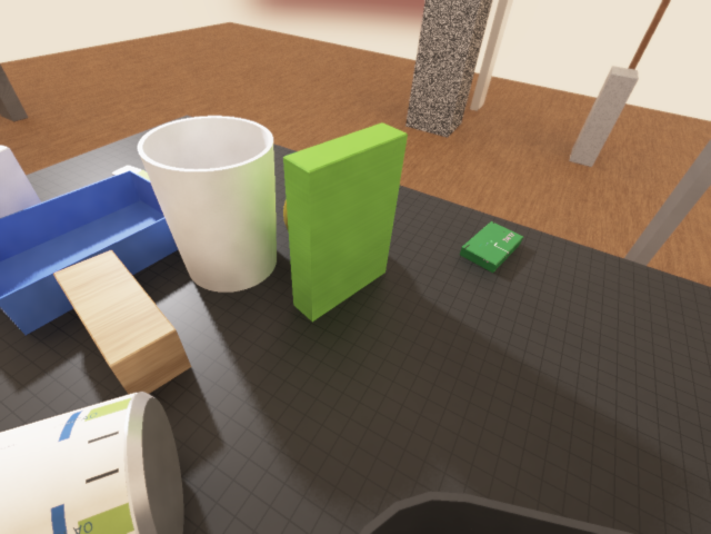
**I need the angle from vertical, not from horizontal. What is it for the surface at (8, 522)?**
66 deg

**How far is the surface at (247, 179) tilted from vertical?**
2 deg

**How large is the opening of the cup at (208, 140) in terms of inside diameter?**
8.2 cm

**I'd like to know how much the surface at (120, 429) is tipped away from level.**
7 deg

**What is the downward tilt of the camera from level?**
42 deg

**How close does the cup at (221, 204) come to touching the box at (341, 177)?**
3.3 cm

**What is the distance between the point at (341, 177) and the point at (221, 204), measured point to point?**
8.3 cm

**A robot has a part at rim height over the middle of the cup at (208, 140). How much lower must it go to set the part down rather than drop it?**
10.8 cm

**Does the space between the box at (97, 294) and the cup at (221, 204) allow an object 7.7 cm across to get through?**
No

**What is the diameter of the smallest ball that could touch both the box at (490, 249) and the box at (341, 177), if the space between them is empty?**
7.8 cm

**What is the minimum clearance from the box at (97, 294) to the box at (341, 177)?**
8.4 cm

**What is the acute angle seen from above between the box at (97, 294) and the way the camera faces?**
49 deg

